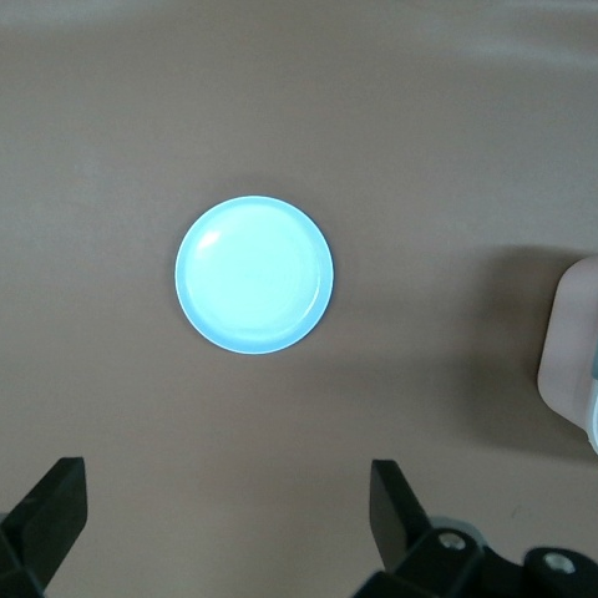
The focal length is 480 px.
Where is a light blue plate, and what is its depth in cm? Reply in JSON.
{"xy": [256, 273], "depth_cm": 58.1}
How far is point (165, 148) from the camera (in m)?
0.570
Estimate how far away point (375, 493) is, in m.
0.144
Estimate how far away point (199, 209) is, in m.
0.578
